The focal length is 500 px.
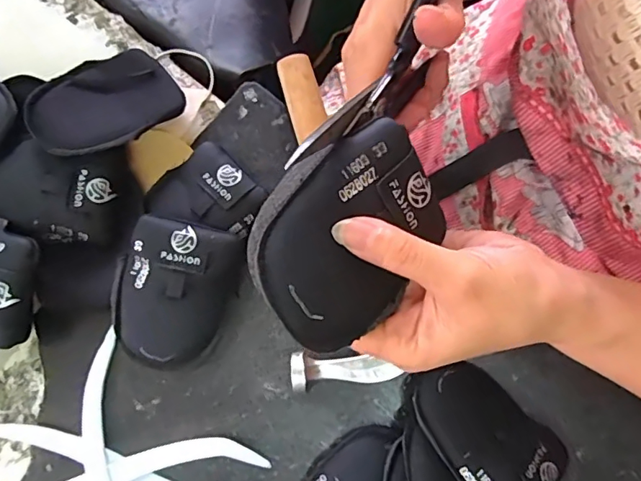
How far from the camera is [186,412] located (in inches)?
13.29

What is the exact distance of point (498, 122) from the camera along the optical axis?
387 mm

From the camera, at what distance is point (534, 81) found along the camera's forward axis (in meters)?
0.309

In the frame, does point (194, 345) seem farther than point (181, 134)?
No

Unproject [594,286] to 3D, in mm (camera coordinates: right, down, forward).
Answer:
(131, 22, 242)

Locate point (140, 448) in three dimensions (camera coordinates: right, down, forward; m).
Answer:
(-0.118, 0.137, 0.330)

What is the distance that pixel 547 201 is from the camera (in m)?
0.374

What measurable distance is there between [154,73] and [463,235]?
0.812 feet

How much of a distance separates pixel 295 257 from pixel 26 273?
206 mm

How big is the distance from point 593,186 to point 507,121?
102mm

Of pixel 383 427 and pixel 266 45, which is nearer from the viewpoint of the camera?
pixel 383 427

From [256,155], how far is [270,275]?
197 mm

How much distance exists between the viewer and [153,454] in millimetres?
329

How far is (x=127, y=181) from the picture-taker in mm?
346

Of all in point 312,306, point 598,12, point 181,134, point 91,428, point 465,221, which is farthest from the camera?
point 465,221

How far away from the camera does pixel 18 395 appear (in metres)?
0.355

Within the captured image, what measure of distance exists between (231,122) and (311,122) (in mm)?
62

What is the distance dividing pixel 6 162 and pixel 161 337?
6.16 inches

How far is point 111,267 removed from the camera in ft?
1.111

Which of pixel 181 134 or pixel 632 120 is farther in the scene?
pixel 181 134

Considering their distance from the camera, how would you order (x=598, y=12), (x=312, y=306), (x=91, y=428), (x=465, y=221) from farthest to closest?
1. (x=465, y=221)
2. (x=91, y=428)
3. (x=598, y=12)
4. (x=312, y=306)

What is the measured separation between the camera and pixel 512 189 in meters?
0.373

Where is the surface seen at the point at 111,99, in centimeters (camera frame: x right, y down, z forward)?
(-14.6, -9.9, 35.3)
